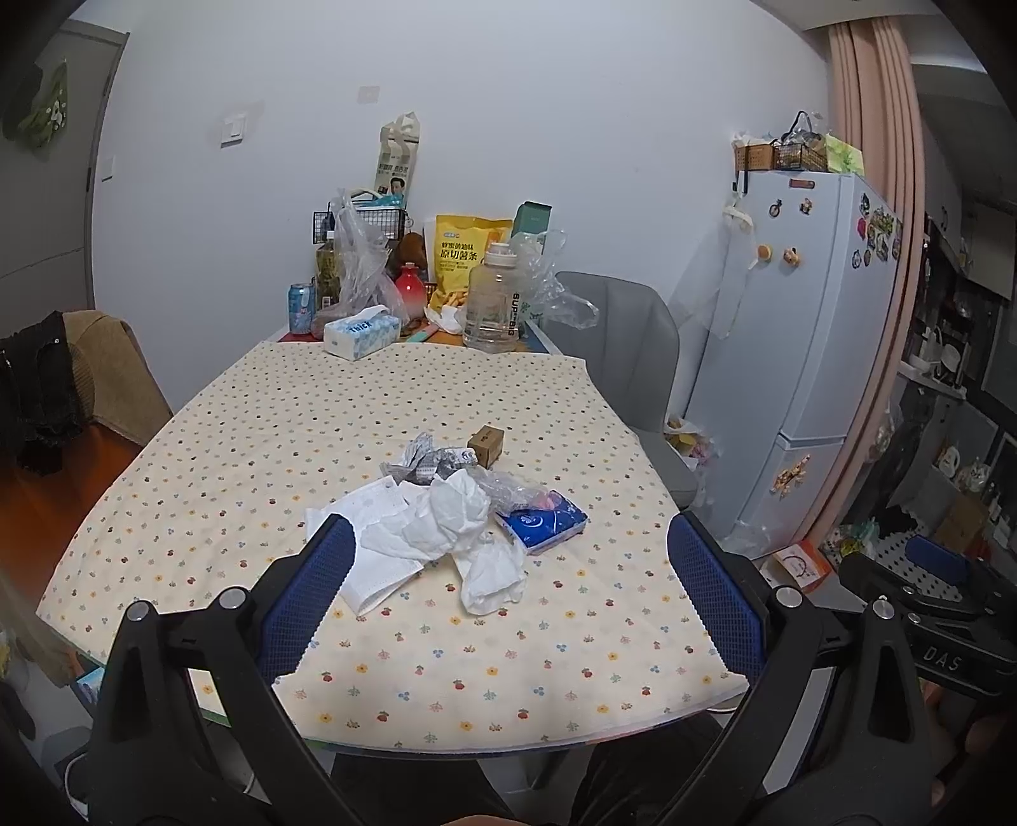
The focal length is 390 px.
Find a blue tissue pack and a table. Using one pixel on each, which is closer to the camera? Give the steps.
Blue tissue pack: at (542, 521), depth ≈ 34.5 cm
Table: at (254, 443), depth ≈ 41.1 cm
Compare the depths: 34.5 < 41.1
Answer: blue tissue pack
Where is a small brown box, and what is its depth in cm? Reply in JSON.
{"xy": [485, 443], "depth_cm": 43.4}
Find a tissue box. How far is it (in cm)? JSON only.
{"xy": [361, 330], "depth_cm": 67.8}
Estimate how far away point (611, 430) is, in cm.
56.7
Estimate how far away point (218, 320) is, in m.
1.09
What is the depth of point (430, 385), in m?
0.63
